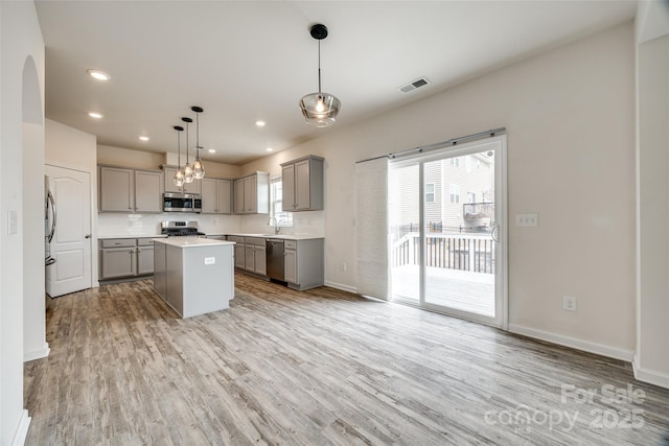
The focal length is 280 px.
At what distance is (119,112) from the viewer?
4090 mm

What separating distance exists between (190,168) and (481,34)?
12.4ft

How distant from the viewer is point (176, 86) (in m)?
3.33

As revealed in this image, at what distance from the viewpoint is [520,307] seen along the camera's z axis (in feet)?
9.46

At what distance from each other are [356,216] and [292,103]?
1.92 m

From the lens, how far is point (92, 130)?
15.8 ft

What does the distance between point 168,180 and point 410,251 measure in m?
5.45

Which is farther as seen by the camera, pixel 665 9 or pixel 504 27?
pixel 504 27

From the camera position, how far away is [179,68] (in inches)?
116

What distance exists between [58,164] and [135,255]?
198cm

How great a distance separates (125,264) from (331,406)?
5456 mm

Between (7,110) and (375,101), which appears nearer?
(7,110)

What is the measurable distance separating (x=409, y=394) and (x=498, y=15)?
9.63 feet

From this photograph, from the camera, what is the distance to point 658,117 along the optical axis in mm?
2027

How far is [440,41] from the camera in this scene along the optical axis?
2533 mm

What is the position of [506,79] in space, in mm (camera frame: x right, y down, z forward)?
(1800, -1499, 2936)

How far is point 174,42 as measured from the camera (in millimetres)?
2533

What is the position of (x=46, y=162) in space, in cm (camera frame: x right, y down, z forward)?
(-440, -93, 429)

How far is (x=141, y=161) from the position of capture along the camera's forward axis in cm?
627

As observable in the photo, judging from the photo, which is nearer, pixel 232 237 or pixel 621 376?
pixel 621 376

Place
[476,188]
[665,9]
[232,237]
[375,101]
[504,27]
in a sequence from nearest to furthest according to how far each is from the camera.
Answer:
[665,9], [504,27], [476,188], [375,101], [232,237]

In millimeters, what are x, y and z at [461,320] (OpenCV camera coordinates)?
(1492, 1142, 3293)

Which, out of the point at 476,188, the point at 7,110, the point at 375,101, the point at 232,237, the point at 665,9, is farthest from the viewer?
the point at 232,237
